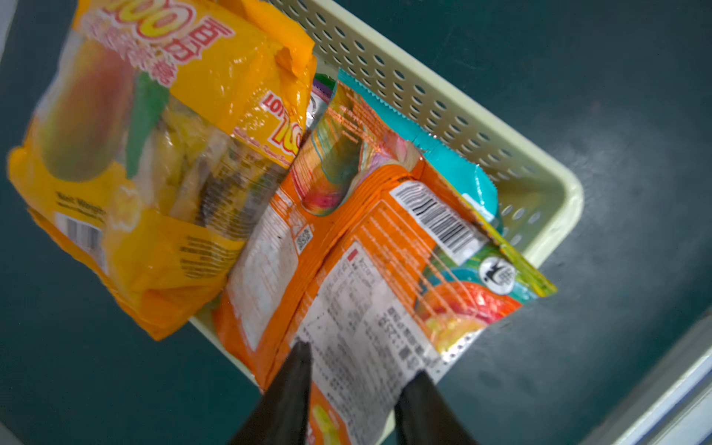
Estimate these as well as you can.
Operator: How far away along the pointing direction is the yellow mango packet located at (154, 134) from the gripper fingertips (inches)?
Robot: The forward offset of the yellow mango packet located at (154, 134) from the gripper's fingertips along the approach axis is 2.2 in.
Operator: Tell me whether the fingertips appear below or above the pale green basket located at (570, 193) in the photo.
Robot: In the photo, the fingertips are below the pale green basket located at (570, 193).
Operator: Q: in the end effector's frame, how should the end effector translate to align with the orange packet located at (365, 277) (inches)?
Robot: The in-plane displacement between the gripper axis and the orange packet located at (365, 277) amounts to 0.2 in to the right and 1.2 in up.
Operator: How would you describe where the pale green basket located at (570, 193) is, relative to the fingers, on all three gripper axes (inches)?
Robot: The gripper-frame move from the fingertips to the pale green basket located at (570, 193) is 4.2 in to the right, 1.7 in up and 2.0 in forward.
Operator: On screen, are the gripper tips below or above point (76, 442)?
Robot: The gripper tips appear above point (76, 442) in the frame.
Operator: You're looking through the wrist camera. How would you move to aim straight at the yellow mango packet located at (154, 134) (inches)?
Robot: For the TCP to aim directly at the yellow mango packet located at (154, 134), the required in-plane correction is 3.6 in to the left and 2.7 in up.
